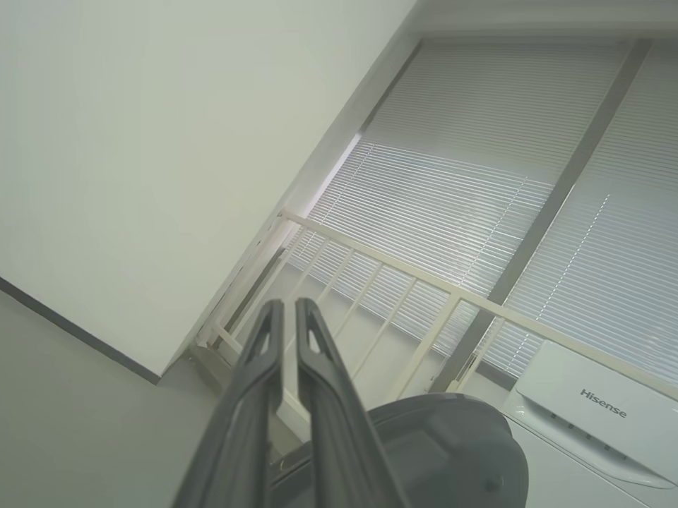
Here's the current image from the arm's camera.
**Could you estimate how far pixel (607, 456) is from the camera, in inches? No need to be exact. Just the number.**
18

**How much distance separates the camera from pixel (546, 480), in inches? No need to be exact. Just the number.**
18

**How far is pixel (657, 434) from pixel (552, 435), in inches? No need to be exact. Just the number.**
4

**How far is pixel (658, 442) from pixel (647, 485), in inches? No need to be exact. Just the number.**
2

**How far is pixel (546, 468) from pixel (607, 456), in inches? No need to be exact. Just the number.**
3

**is pixel (658, 442) further away than 10 inches from cam**
Yes

**how far away is pixel (647, 485) from the camera in this shot
(Unit: inches) No need to be exact. Just the number.**
16

**distance from camera to pixel (552, 435), in inches? No need to be exact. Just the number.**
19

